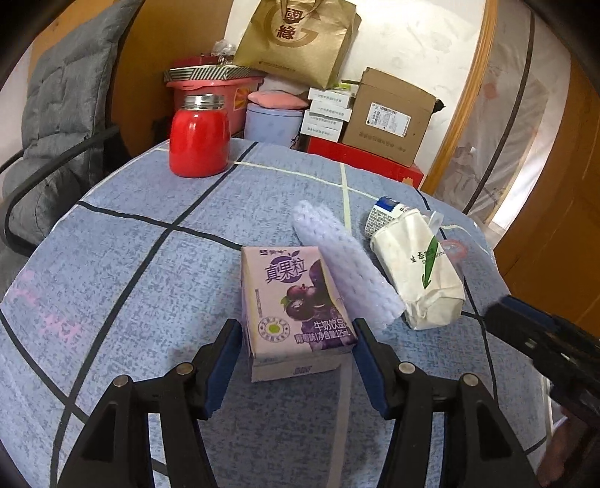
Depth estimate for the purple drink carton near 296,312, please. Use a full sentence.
The camera sees the purple drink carton near 296,312 at a depth of 4.3 inches.
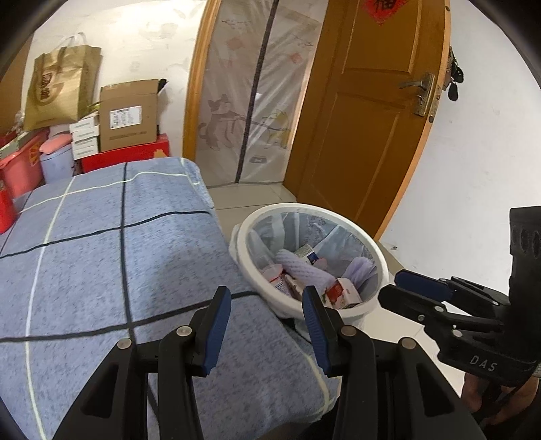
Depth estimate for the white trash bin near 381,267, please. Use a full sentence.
The camera sees the white trash bin near 381,267 at a depth of 11.7 inches.
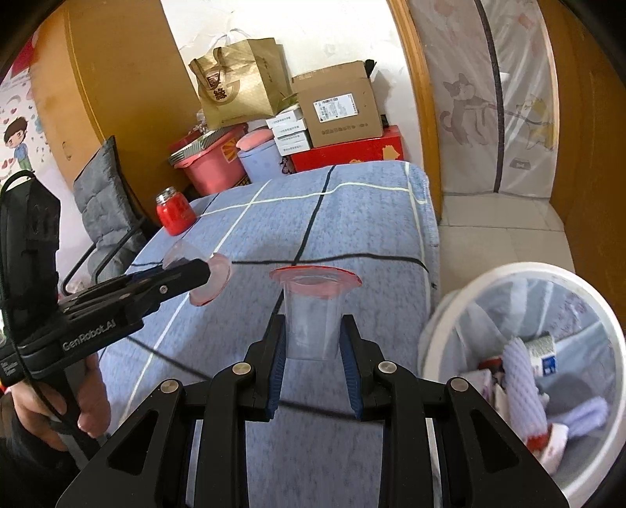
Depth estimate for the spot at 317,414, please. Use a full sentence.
The camera sees the spot at 317,414 at a depth of 6.0 inches.
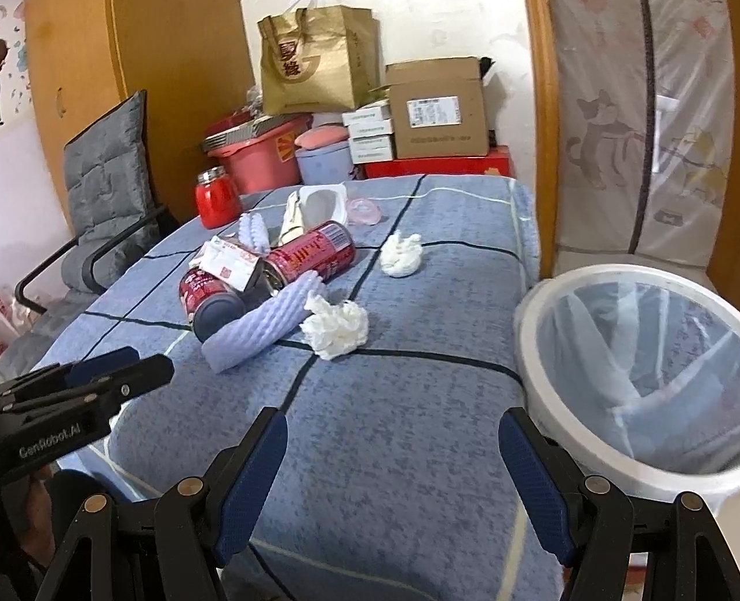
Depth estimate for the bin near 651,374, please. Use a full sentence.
The camera sees the bin near 651,374 at a depth of 11.8 inches.
